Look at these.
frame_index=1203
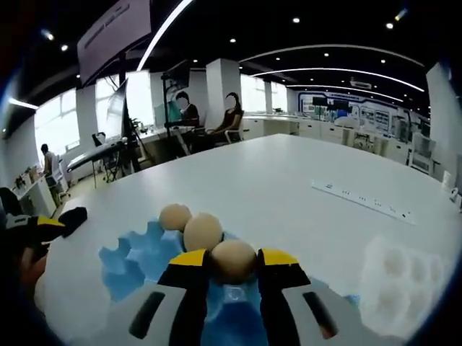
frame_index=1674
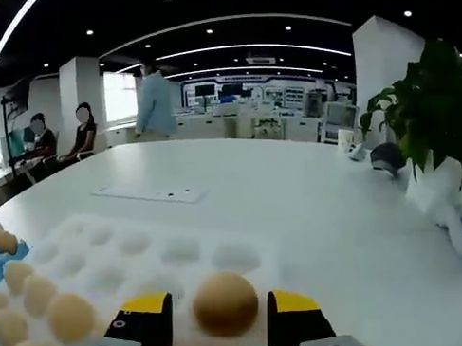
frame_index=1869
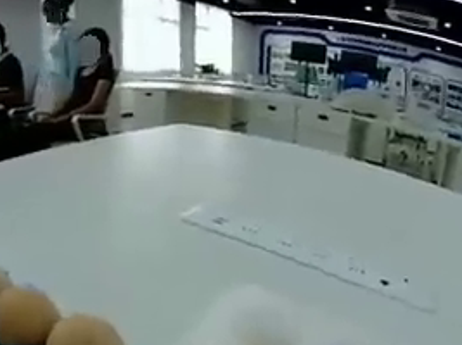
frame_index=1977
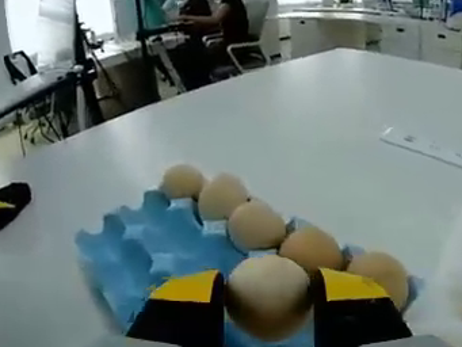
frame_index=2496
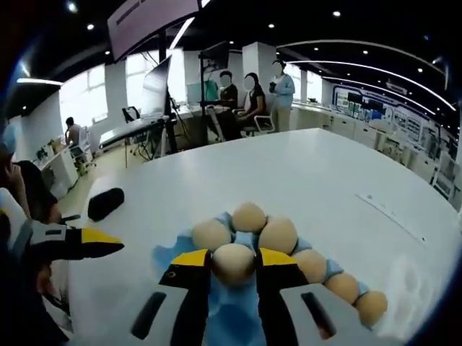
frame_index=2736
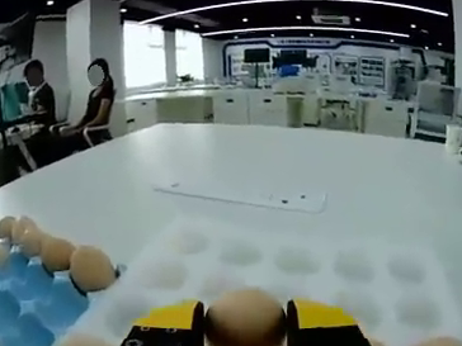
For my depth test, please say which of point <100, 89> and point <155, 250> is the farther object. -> That's point <100, 89>.
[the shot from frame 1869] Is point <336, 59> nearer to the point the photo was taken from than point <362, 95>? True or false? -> False
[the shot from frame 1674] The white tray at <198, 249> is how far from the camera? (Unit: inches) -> 7.0 inches from the camera.
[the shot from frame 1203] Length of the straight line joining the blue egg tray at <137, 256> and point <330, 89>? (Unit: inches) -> Close to 303.0 inches.
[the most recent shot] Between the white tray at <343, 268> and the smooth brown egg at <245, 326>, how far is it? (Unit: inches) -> 6.2 inches or so.
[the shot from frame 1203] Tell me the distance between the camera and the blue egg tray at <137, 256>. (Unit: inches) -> Roughly 4.6 inches.
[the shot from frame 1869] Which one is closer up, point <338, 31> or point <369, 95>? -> Point <369, 95> is nearer.
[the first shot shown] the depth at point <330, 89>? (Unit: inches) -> I'd say 192.8 inches.
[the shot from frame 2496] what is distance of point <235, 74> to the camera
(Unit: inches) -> 163.6 inches from the camera.
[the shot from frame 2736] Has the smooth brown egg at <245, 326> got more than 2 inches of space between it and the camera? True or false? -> True
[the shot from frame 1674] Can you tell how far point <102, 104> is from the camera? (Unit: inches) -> Roughly 154.3 inches from the viewpoint.
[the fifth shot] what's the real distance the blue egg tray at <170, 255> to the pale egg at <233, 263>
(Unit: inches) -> 3.9 inches or so.
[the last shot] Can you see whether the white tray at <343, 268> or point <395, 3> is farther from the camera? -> Point <395, 3>, by depth.
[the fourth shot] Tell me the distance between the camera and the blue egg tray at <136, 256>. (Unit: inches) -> Around 8.4 inches.
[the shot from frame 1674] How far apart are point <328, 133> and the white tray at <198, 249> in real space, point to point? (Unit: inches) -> They're about 101.1 inches apart.
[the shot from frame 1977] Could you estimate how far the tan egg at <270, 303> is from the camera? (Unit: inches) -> The camera is 4.1 inches from the tan egg at <270, 303>.
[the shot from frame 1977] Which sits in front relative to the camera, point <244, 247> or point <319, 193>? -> The nearer one is point <244, 247>.
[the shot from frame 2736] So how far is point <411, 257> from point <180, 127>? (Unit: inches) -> Straight line: 38.5 inches.
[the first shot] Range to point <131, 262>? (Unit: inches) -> Roughly 4.4 inches.
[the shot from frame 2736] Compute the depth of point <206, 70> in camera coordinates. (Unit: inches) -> It's 242.7 inches away.
